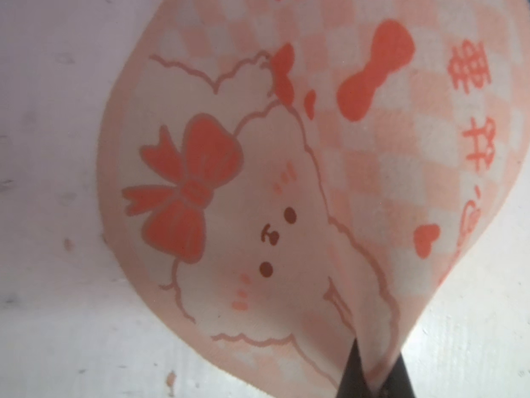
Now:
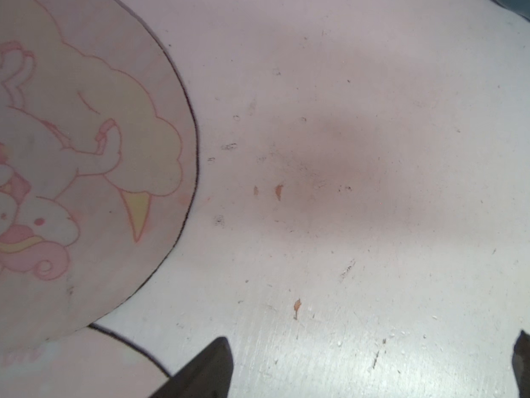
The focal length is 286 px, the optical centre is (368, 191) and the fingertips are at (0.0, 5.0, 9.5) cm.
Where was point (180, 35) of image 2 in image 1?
out of view
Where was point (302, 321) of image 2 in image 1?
[182, 396]
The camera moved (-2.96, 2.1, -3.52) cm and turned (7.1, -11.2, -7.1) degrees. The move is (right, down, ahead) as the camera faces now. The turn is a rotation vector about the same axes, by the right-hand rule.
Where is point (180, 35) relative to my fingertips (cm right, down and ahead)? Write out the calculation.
Match in image 1: out of view, so can't triangulate
Estimated depth ≈ 15.4 cm
Right of the camera ≈ -10.2 cm
Down from the camera ≈ -7.9 cm
From the fingertips = (right, down, depth) - fingertips = (-10.2, -7.9, 15.4) - (0.0, 5.0, 9.5) = (-10.2, -12.9, 5.9) cm
If I closed now, would that point be between the fingertips? no
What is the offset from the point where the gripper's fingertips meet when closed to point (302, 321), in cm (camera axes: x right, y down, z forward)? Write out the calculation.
Match in image 1: (182, 396)
Lens distortion: small
With the camera's turn undone = (182, 396) rotated by (-7.1, 11.2, 7.1) degrees = (216, 405)
Parallax in x = 216 - 302 = -86 px
Pixels from centre = 216 - 368 = -152 px
Depth = (focal length × move right - pixels from centre × move ahead) / parallax = (286 × (-2.96) - (-152) × (-3.52)) / (-86) = (-846.56 - 535.04) / (-86) = -1381.6 / (-86) = 16.1 cm
Right of the camera ≈ -3.7 cm
Down from the camera ≈ 6.8 cm
From the fingertips = (right, down, depth) - fingertips = (-3.7, 6.8, 16.1) - (0.0, 5.0, 9.5) = (-3.7, 1.8, 6.6) cm
If I closed now, would that point be between the fingertips? no
